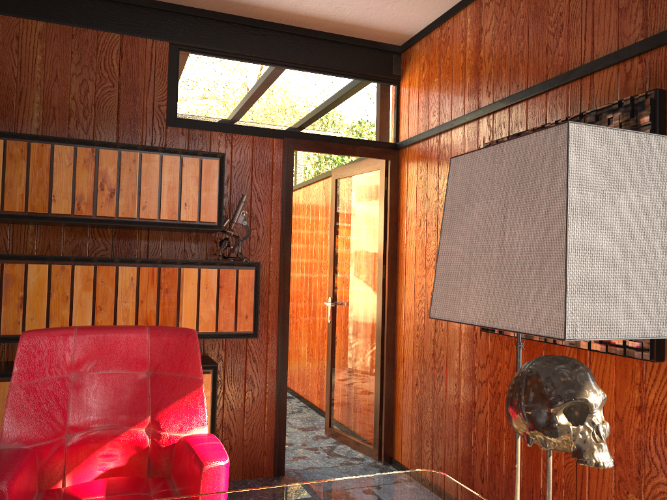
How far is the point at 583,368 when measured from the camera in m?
0.88

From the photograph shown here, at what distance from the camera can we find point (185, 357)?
196 cm

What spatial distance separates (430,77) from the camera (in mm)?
3274

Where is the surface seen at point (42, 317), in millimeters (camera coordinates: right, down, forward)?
(-1293, 300, 2568)

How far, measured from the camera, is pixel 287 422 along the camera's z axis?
14.5ft

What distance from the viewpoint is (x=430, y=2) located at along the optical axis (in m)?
3.01

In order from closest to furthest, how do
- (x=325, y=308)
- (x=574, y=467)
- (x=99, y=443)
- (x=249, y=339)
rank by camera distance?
(x=99, y=443) < (x=574, y=467) < (x=249, y=339) < (x=325, y=308)

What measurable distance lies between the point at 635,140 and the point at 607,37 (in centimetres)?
159

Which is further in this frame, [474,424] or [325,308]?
[325,308]

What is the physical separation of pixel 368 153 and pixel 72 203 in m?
1.70

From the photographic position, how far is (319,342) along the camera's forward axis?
4.80 m

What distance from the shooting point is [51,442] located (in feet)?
5.84

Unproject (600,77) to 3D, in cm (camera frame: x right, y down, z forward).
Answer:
(98, -64, 212)

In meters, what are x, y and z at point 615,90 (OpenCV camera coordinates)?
(1.00, -0.57, 2.06)

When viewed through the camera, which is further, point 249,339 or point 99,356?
point 249,339

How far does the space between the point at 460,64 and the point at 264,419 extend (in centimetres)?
220

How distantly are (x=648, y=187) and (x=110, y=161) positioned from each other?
7.97 ft

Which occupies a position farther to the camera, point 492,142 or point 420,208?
point 420,208

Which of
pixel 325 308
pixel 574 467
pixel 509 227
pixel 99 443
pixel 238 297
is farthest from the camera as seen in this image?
pixel 325 308

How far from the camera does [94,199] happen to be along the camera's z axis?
8.80ft

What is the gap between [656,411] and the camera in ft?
6.09

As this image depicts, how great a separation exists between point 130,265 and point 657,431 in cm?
224

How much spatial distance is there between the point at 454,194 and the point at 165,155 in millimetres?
2109
